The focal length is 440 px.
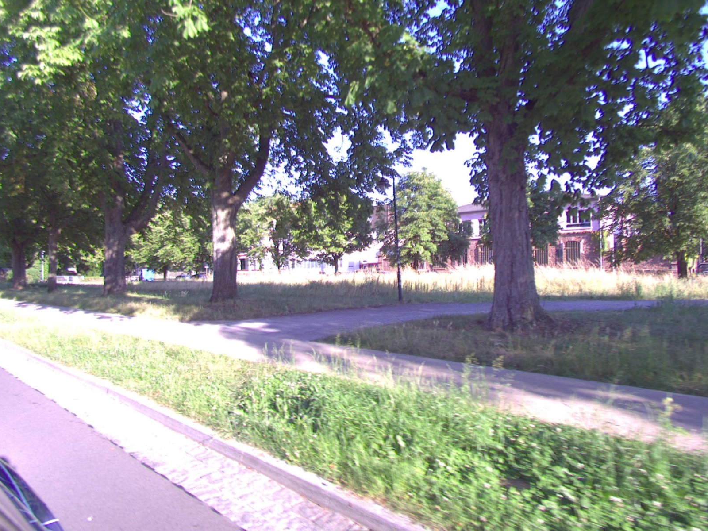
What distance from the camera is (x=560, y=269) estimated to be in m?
43.4

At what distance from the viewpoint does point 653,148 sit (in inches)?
390

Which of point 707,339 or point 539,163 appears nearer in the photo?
point 707,339

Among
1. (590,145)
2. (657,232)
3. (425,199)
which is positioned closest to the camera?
(590,145)

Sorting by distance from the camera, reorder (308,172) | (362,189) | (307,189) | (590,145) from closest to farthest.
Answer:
(590,145), (308,172), (362,189), (307,189)

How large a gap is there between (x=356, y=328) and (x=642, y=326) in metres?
5.10

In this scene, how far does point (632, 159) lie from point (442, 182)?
31.4 m

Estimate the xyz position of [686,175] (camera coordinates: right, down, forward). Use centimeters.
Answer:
(1826, -484, 2384)

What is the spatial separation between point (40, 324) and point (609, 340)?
45.1 feet

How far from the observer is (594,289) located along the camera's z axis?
17.1m

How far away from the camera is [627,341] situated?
20.0 ft

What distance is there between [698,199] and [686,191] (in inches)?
59.7

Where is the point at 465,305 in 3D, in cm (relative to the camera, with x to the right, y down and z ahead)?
(316, 109, 1248)

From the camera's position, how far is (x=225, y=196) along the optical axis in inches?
580

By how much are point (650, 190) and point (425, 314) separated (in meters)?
22.9

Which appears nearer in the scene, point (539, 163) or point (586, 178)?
point (539, 163)

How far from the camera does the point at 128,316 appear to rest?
14.4m

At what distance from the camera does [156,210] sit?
2204 centimetres

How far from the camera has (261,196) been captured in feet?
60.8

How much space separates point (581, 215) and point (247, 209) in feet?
42.1

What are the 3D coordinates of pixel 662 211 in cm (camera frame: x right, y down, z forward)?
(2068, -351, 2911)

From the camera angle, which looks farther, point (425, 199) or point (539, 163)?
point (425, 199)

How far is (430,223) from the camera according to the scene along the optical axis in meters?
37.7
